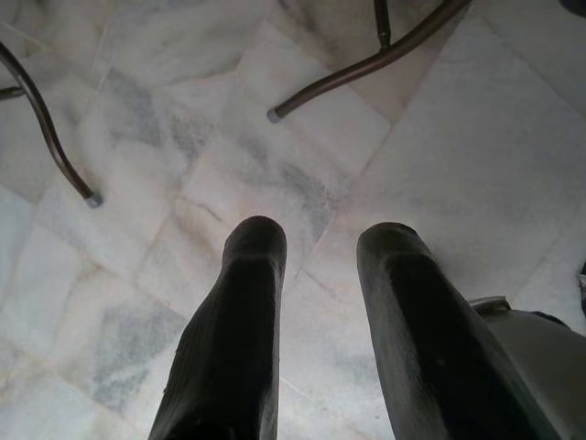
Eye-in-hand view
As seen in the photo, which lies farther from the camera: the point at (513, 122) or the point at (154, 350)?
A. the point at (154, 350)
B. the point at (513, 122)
A. the point at (154, 350)
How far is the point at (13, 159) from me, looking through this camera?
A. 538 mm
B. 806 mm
B. 806 mm
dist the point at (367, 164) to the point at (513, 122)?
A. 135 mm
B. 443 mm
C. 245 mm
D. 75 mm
C. 245 mm
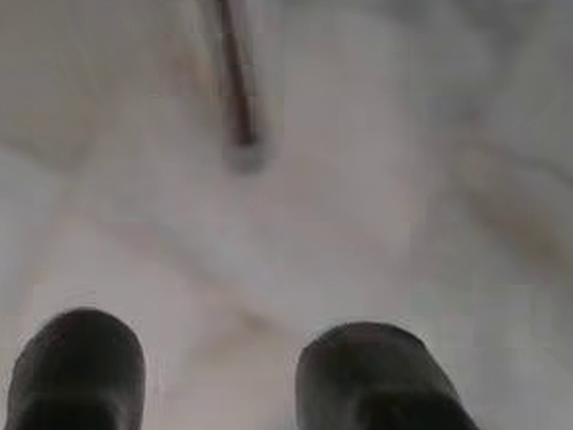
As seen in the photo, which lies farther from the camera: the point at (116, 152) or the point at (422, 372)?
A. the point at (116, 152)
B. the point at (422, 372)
A. the point at (116, 152)
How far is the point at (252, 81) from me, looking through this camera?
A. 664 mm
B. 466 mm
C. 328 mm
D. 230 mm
A. 664 mm
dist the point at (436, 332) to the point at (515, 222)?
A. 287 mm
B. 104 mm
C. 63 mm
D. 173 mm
B. 104 mm
